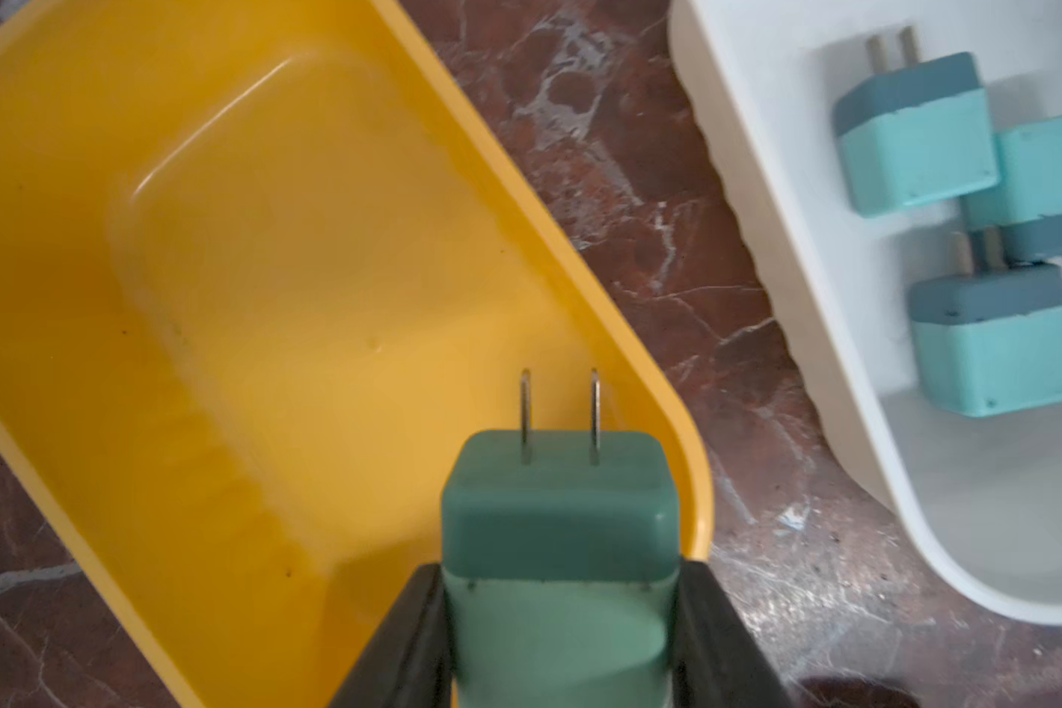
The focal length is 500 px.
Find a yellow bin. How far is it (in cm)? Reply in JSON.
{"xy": [238, 274], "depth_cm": 20.5}
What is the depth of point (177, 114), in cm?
19.3
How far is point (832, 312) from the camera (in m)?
0.139
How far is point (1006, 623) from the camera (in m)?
0.204
